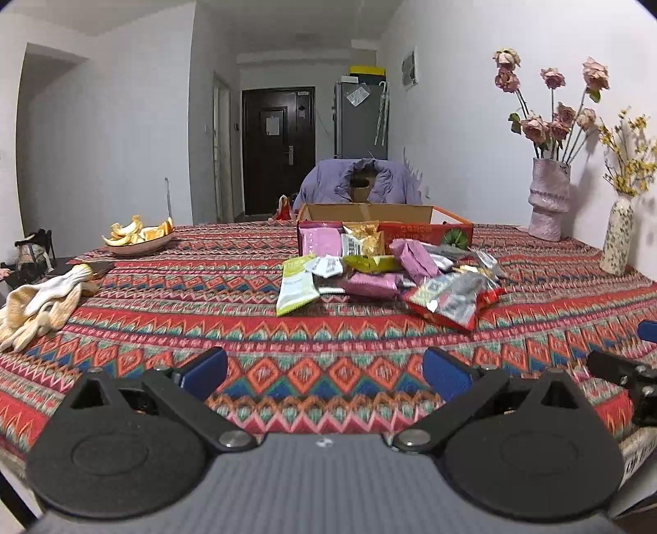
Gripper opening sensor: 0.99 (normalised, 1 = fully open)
(1) I'd like to know the distance between the purple jacket located at (320, 183) and the green-white packet located at (296, 287). [m] A rough figure will do.
Solution: I'd say 1.2 m.
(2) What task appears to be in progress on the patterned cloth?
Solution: Sorting or packing snack packets
(3) I want to know how far the table located at (205, 296) is from the camera. [m] A rough figure will do.
Solution: Close to 0.4 m.
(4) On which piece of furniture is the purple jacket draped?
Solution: A chair
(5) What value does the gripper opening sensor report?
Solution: 0.99 (normalised)
(6) Which of the green-white packet located at (296, 287) or the open red cardboard box located at (410, 226) is the shorter distance from the camera?
Solution: That's the green-white packet.
(7) Which sits in front relative to the camera, pixel (233, 297) or the purple jacket located at (320, 183)?
Solution: Closer: pixel (233, 297)
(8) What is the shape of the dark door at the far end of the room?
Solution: Rectangular
